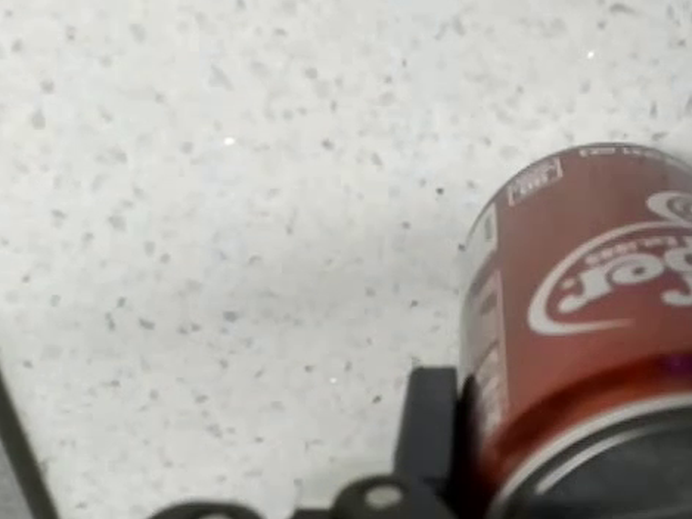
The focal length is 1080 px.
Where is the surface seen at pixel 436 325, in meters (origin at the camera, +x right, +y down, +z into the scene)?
(0.020, 0.014, 0.231)

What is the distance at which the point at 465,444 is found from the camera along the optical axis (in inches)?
5.82

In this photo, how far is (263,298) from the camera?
9.19 inches

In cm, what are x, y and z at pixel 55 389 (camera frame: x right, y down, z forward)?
(-6.5, 3.0, 24.8)

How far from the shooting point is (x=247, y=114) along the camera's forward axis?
0.219 metres

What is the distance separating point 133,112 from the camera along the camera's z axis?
22.3 cm

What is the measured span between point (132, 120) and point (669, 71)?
4.21 inches

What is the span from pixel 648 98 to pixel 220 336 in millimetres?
104

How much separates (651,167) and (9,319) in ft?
0.464

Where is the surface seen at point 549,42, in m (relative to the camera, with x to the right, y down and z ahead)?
(0.039, -0.042, 0.207)

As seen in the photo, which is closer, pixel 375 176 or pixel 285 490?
pixel 375 176

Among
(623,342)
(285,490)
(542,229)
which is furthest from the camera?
(285,490)

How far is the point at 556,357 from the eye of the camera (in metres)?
0.140

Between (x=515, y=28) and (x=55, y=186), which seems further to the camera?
(x=55, y=186)

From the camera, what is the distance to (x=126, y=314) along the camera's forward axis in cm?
23.9

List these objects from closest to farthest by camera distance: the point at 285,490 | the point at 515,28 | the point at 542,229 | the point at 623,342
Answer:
the point at 623,342, the point at 542,229, the point at 515,28, the point at 285,490

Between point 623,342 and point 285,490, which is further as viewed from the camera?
point 285,490

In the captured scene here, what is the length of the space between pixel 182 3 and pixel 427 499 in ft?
0.415

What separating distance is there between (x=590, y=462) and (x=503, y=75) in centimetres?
10.2

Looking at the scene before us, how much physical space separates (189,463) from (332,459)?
0.110ft

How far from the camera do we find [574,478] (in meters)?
0.129

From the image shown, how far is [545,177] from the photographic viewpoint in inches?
7.88

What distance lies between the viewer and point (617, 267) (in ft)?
0.509
